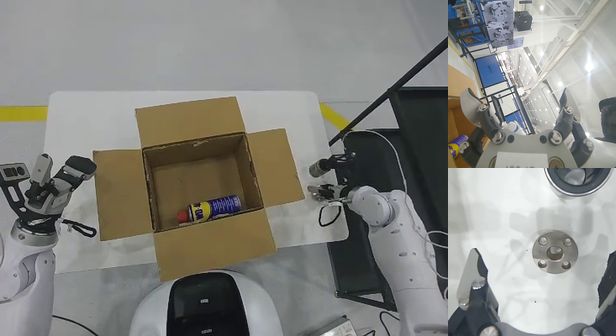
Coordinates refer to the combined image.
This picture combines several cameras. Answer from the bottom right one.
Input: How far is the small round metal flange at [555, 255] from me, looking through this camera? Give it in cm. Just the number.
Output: 17.9
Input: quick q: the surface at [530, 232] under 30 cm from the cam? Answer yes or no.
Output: Yes
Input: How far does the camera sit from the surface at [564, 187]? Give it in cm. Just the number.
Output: 9.4
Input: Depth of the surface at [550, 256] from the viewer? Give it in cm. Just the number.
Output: 18.2
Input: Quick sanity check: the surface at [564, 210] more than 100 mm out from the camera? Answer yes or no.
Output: Yes
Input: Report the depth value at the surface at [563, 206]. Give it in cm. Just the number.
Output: 16.6
